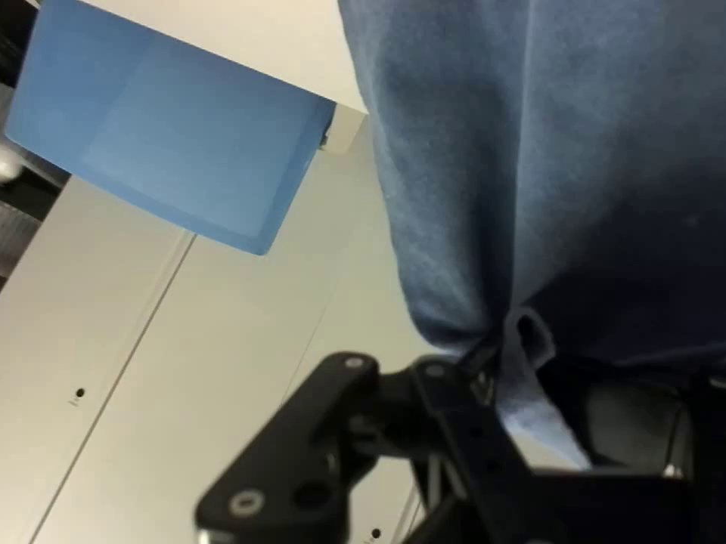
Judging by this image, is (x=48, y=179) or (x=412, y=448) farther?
(x=48, y=179)

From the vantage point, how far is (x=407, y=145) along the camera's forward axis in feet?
0.615

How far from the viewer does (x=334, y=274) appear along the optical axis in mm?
1532

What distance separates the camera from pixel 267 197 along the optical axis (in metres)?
0.881

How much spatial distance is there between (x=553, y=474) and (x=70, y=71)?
968 millimetres

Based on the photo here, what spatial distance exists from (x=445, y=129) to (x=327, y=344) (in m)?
1.335

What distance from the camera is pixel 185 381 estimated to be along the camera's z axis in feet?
4.890

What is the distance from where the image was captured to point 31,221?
1779 mm

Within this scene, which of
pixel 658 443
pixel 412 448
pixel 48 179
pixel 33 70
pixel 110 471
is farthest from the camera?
pixel 48 179

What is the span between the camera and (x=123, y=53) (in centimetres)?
86.0

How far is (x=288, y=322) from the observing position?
1.503 meters

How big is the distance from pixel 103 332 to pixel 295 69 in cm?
120.4

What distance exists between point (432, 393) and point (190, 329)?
1.482 metres

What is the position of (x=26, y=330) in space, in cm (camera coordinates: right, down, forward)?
(-91.6, 16.0, 158.5)

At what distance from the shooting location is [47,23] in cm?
85.9

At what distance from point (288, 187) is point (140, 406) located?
900mm

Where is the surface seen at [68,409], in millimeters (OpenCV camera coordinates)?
(-772, 364, 1519)

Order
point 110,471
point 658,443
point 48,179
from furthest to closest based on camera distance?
point 48,179 → point 110,471 → point 658,443

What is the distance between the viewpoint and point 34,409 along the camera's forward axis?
152.9 cm

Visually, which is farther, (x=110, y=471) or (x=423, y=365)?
(x=110, y=471)

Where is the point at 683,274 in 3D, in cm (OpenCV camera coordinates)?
(11.9, 0.1, 19.8)

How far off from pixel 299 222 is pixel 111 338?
0.592 m

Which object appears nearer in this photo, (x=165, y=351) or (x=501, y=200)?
(x=501, y=200)
